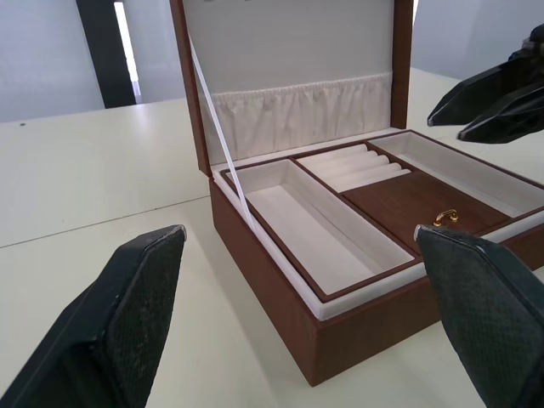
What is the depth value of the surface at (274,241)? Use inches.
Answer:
It's roughly 7.9 in from the lens.
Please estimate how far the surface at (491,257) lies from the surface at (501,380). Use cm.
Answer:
Around 2.4 cm, point to point.
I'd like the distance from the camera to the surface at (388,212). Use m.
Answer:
Somewhere near 0.221 m.
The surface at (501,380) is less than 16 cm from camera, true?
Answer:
Yes
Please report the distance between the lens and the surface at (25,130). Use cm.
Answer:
54.3 cm from the camera.
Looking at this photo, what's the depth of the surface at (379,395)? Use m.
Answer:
0.175 m from the camera.
